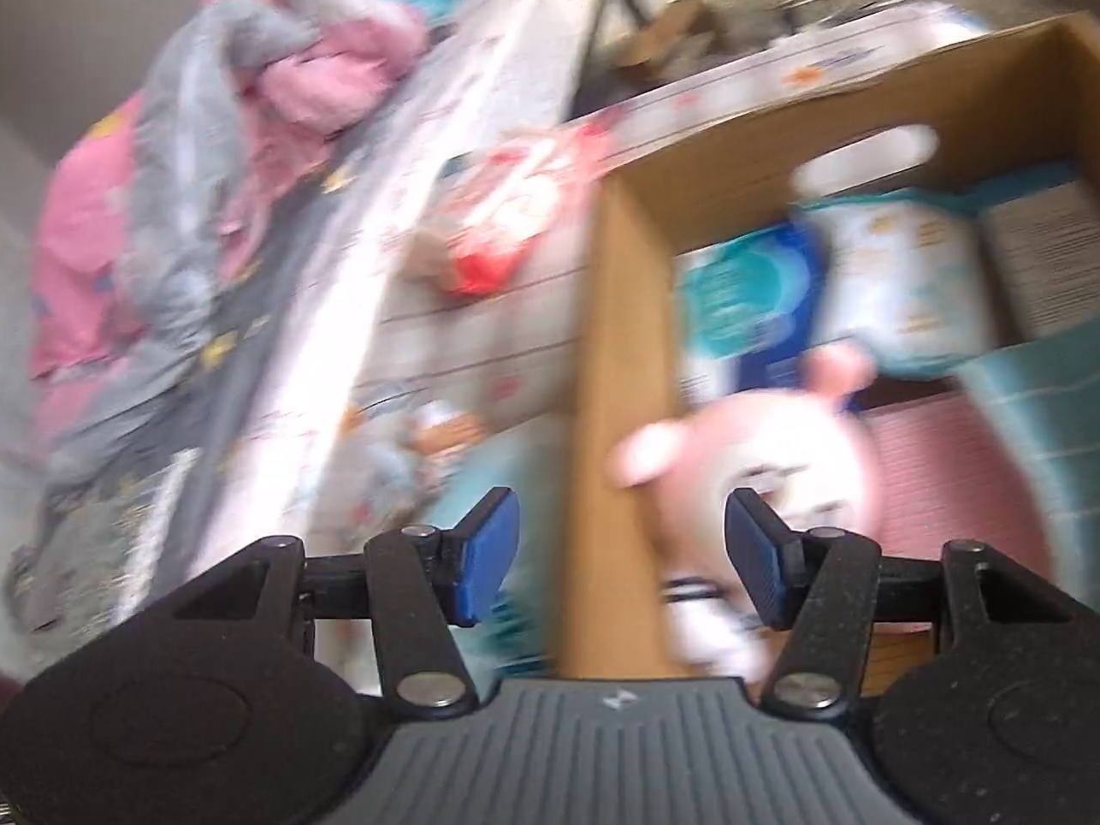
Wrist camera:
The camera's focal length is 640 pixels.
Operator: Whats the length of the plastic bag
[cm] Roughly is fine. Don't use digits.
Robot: nineteen centimetres
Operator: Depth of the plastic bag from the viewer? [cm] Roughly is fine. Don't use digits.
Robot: fifty-three centimetres
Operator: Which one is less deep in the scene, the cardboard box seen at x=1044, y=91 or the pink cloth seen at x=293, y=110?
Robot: the cardboard box
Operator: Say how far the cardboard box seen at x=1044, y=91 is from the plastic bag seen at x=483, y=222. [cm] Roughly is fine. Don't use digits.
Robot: forty-four centimetres
